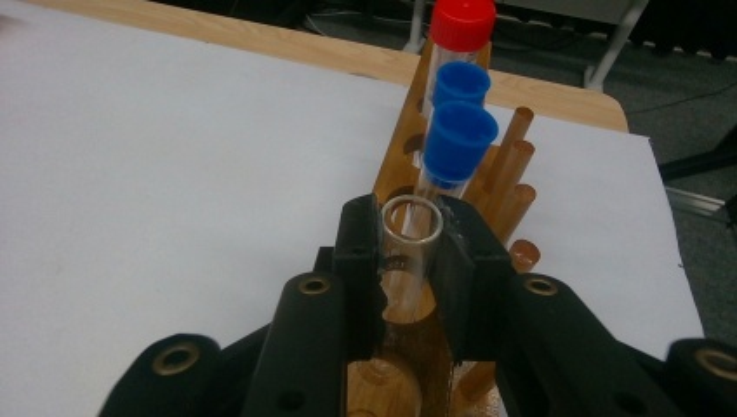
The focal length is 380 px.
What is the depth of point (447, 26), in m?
0.125
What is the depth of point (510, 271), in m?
0.074
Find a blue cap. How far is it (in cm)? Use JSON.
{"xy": [464, 127], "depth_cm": 7.7}
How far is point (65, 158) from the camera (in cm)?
25.5
